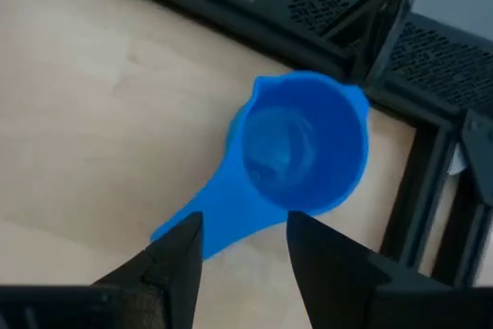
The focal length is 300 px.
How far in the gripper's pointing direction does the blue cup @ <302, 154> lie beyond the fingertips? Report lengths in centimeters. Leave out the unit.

9.2

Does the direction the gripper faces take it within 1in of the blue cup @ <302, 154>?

Nope

